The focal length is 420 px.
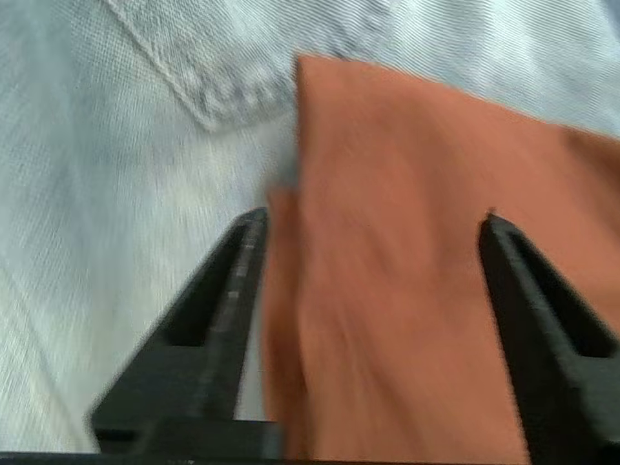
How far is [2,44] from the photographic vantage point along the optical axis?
0.118 metres

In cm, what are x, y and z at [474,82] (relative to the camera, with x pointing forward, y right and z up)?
(19.1, 7.7, 7.0)

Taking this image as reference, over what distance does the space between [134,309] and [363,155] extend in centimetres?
10.0

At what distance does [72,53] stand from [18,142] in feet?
0.101

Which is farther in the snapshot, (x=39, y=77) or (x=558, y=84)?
(x=558, y=84)

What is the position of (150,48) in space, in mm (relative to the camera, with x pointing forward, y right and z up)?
(140, -51, 60)

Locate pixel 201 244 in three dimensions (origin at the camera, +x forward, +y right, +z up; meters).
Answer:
(0.148, -0.037, -0.004)

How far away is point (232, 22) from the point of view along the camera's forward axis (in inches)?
5.96

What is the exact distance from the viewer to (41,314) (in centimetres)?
12.5

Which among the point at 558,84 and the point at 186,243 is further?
the point at 558,84

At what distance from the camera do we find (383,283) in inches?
6.56

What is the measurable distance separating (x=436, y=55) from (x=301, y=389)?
6.06 inches

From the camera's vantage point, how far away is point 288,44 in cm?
16.1

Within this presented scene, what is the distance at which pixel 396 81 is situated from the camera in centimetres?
17.7

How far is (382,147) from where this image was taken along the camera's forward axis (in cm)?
17.1

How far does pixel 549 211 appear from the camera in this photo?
0.203m

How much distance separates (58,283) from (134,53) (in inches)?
2.95

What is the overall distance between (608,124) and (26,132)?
0.855 feet

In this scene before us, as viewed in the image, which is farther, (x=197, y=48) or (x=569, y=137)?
(x=569, y=137)

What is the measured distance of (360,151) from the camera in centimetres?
16.8

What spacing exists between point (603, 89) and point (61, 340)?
0.269 metres
